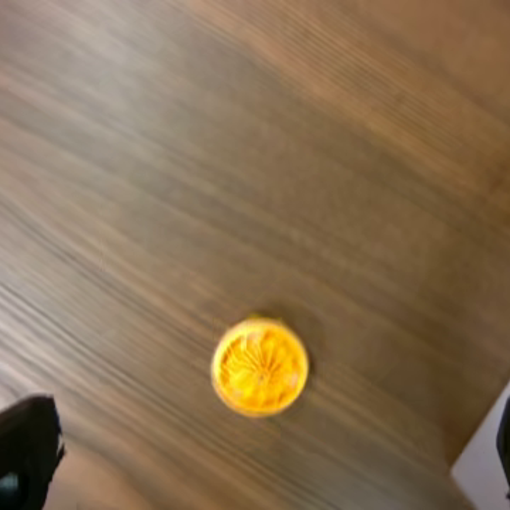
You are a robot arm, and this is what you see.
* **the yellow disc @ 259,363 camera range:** 24.6 centimetres.
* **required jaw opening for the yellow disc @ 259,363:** 5.2 centimetres.
